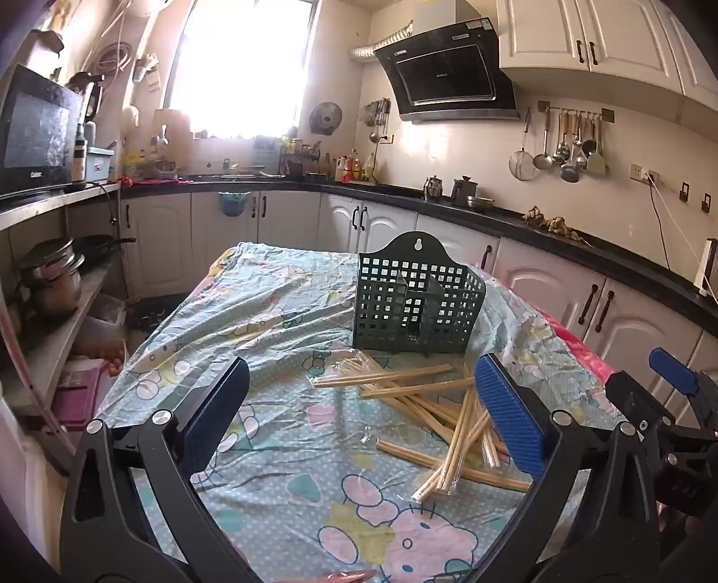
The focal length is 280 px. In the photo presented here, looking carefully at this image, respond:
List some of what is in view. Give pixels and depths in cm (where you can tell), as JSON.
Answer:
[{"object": "dark green lattice utensil holder", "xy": [415, 298], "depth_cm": 36.2}, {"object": "microwave", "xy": [36, 135]}, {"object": "cartoon-print tablecloth", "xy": [278, 314], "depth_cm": 44.5}]

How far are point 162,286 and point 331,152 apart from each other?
5.498 ft

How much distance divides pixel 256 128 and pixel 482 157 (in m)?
1.643

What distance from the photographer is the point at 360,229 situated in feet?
4.785

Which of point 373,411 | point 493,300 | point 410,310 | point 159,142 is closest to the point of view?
point 373,411

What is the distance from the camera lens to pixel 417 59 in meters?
1.226

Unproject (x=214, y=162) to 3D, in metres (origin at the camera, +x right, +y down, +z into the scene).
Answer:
(-1.062, -0.912, 1.693)

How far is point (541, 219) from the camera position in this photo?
101.4 cm

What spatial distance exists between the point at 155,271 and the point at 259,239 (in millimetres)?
667

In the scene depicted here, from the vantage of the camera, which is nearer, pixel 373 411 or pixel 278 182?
pixel 373 411

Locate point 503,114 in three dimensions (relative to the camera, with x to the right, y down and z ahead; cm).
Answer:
(76.3, -90.7, 110.6)

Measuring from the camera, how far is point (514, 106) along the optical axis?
1027 millimetres

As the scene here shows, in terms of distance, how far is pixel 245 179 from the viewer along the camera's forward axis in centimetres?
152.4

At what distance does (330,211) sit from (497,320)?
135.0 centimetres

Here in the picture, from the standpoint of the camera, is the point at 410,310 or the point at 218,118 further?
the point at 218,118

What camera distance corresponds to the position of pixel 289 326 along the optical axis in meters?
0.415

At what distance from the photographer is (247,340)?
1.193 feet

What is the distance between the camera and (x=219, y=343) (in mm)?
345
